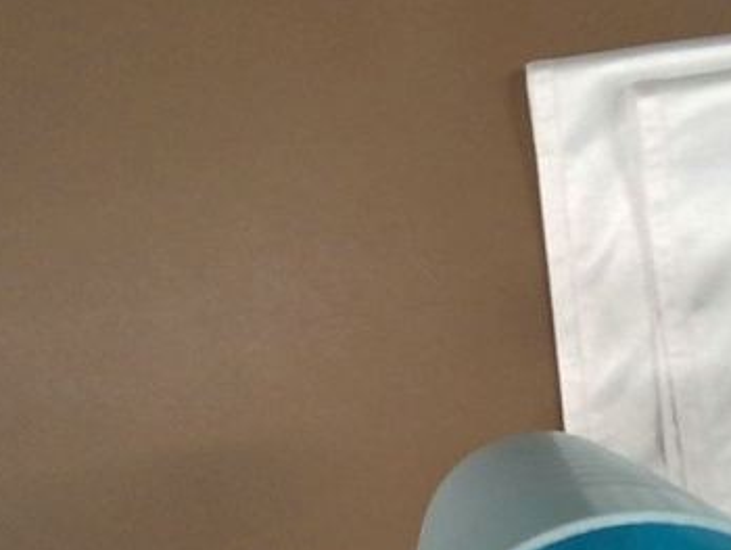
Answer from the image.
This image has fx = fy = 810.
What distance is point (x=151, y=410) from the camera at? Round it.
Around 37cm.
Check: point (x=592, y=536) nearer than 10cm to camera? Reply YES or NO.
NO
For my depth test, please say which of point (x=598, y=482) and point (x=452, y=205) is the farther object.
Farther: point (x=452, y=205)
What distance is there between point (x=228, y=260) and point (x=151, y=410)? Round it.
roughly 8cm
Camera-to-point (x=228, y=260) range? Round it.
Maybe 37cm.
